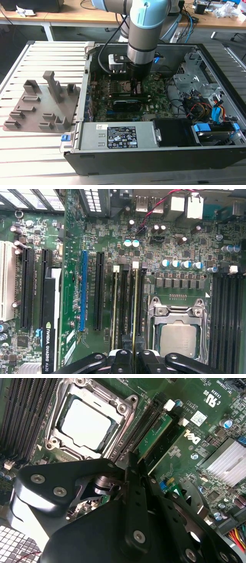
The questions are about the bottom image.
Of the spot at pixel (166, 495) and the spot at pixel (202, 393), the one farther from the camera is the spot at pixel (202, 393).
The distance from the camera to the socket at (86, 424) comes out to sixteen centimetres.
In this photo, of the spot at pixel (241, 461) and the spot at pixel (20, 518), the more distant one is the spot at pixel (241, 461).
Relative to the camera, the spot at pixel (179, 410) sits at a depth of fifteen centimetres.
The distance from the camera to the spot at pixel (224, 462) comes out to seventeen centimetres.
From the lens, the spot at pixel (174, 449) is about seventeen centimetres away.
